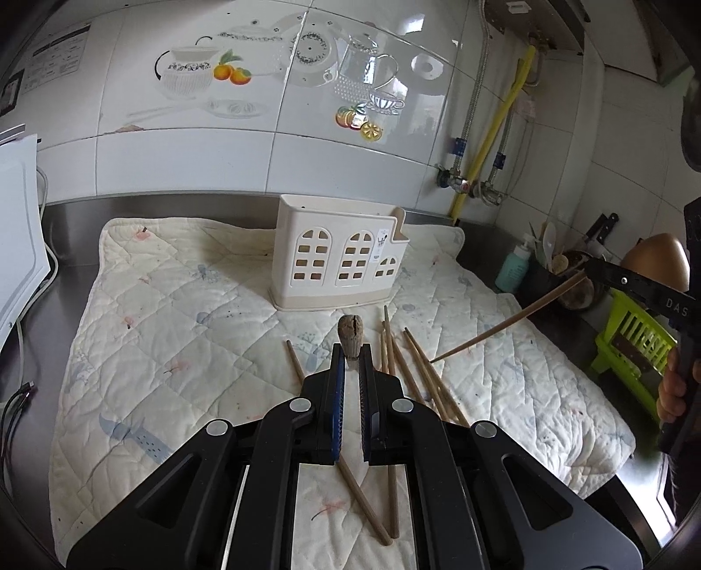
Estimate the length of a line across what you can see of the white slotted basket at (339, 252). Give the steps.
True size ≈ 15.6 cm
Edge pixels: (335, 307), (346, 199)
Size in the image = √((346 - 335)² + (307 - 199)²) = 109 px
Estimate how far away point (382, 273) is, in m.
0.404
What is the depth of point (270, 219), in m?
0.444
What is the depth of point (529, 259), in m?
0.575
